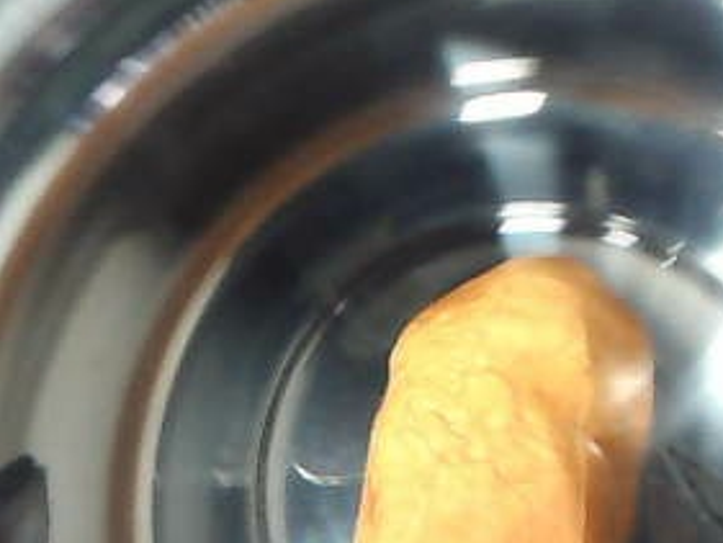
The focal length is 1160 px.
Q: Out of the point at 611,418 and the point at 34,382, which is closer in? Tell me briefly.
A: The point at 611,418, I think.
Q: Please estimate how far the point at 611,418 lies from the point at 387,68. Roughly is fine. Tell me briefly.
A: Roughly 4 in.
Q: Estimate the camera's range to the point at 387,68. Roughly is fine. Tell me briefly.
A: 10 in, roughly.
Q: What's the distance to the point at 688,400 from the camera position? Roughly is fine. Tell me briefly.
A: About 11 in from the camera.
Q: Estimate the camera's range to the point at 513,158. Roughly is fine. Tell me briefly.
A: Roughly 11 in.
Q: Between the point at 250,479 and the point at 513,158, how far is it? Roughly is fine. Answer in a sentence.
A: My estimate is 4 in.
